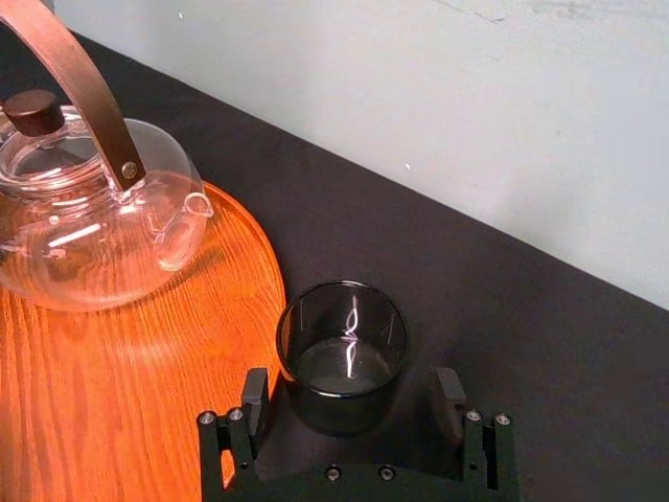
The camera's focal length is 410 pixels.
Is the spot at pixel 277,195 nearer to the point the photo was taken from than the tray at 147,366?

no

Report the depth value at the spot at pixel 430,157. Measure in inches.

13.4

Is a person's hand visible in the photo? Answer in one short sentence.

No, there is no person's hand in view.

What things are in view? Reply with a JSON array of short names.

["clear teapot", "orange wooden tray", "dark glass", "black gripper", "black surface", "pale wall"]

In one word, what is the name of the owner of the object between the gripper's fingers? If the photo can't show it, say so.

Unknown

